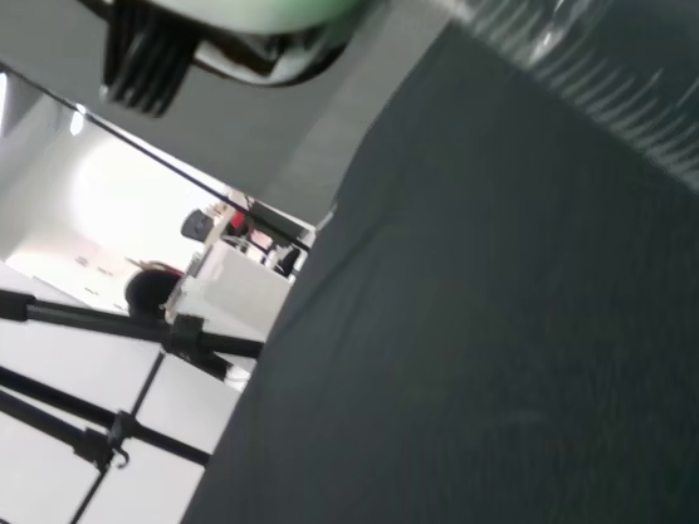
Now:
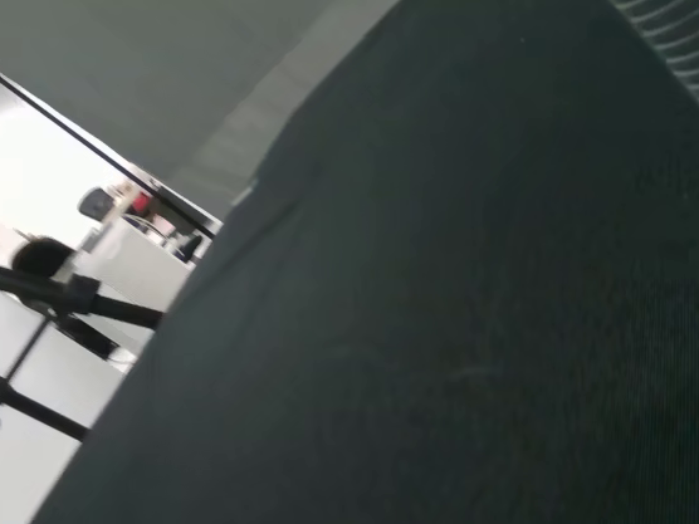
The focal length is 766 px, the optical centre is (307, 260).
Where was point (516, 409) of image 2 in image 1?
[558, 457]
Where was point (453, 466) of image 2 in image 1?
[508, 511]
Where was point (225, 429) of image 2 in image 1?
[322, 465]
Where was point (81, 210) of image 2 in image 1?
[183, 233]
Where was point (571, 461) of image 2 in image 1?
[601, 510]
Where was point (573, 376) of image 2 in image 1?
[604, 427]
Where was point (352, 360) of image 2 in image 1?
[424, 400]
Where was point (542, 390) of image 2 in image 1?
[579, 439]
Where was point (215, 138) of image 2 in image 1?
[300, 152]
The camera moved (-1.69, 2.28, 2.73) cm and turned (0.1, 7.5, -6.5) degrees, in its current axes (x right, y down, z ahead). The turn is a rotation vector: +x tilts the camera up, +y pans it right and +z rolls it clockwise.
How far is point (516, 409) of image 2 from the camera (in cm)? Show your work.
In image 1: (558, 457)
Lens distortion: small
Corrected for the turn = (558, 457) rotated by (-0.1, -7.5, 6.5) degrees = (428, 473)
Disparity in x = 428 - 516 = -88 px
Pixels from centre = 428 - 307 = 121 px
Depth = (focal length × move right - pixels from centre × move ahead) / disparity = (766 × (-1.69) - 121 × 2.73) / (-88) = (-1294.54 - 330.33) / (-88) = -1624.87 / (-88) = 18.5 cm
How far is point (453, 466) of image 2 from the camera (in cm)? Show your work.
In image 1: (508, 511)
Lens distortion: small
Corrected for the turn = (508, 511) rotated by (-0.1, -7.5, 6.5) degrees = (375, 522)
Disparity in x = 375 - 453 = -78 px
Pixels from centre = 375 - 307 = 68 px
Depth = (focal length × move right - pixels from centre × move ahead) / disparity = (766 × (-1.69) - 68 × 2.73) / (-78) = (-1294.54 - 185.64) / (-78) = -1480.18 / (-78) = 19.0 cm
